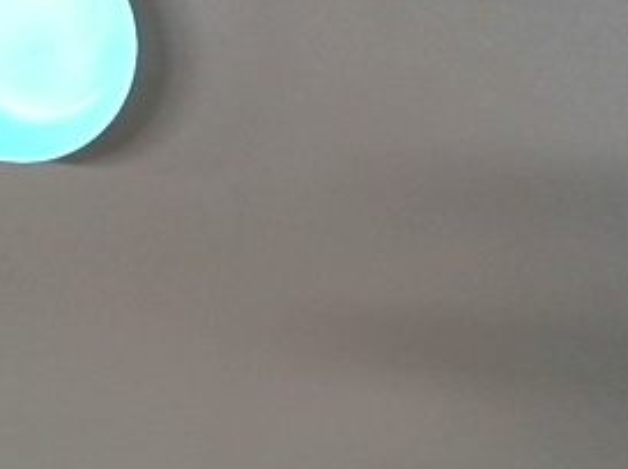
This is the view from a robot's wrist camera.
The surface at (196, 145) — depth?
Somewhere near 48 cm.
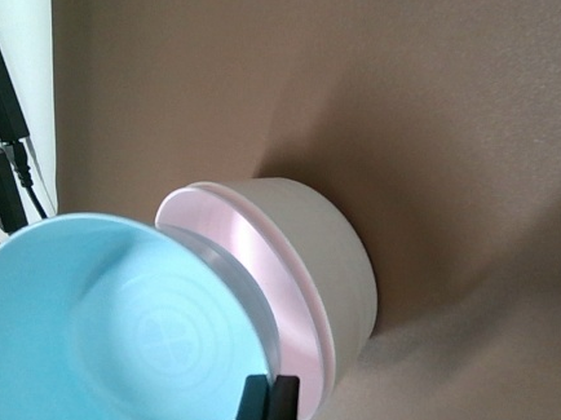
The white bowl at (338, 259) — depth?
Somewhere near 21 cm.
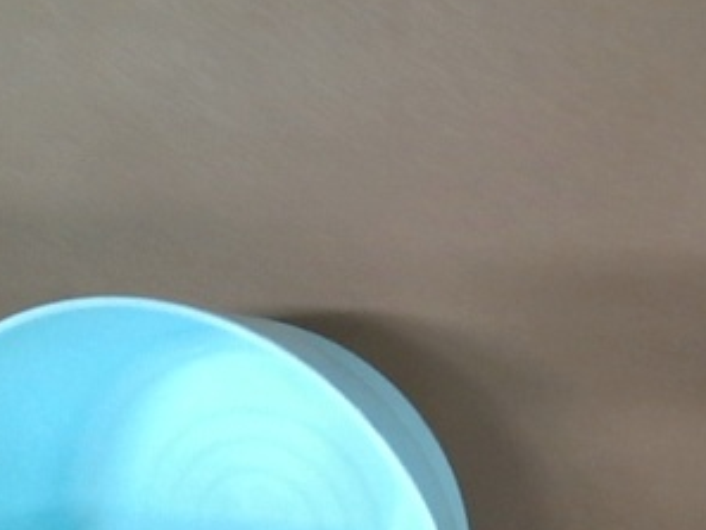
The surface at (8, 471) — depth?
Somewhere near 19 cm.
